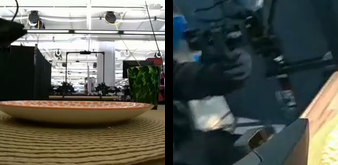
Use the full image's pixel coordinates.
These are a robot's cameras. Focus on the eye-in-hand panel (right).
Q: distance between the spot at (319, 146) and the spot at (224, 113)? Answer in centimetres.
251.5 cm
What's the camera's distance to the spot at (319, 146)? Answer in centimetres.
41.9 cm
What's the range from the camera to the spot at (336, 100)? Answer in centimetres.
54.2 cm
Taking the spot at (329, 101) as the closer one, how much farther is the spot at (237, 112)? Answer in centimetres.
202.4 cm
